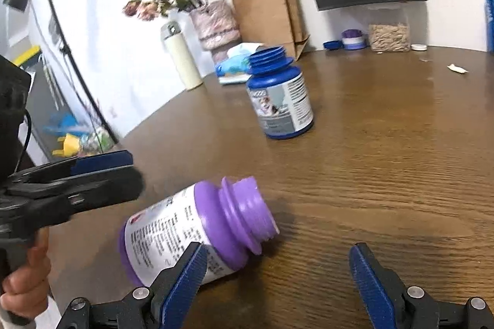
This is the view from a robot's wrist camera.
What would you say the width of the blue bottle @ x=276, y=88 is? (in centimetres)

6.0

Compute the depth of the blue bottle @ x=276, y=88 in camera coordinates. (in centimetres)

23.0

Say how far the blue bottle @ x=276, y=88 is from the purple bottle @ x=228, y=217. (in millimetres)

156

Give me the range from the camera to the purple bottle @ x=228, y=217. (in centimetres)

12.7

